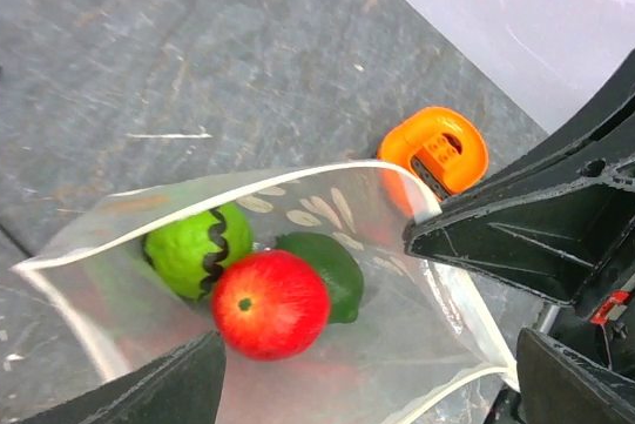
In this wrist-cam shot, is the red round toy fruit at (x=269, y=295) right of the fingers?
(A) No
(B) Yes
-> A
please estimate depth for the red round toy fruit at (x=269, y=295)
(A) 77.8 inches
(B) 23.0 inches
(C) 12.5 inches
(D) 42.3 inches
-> C
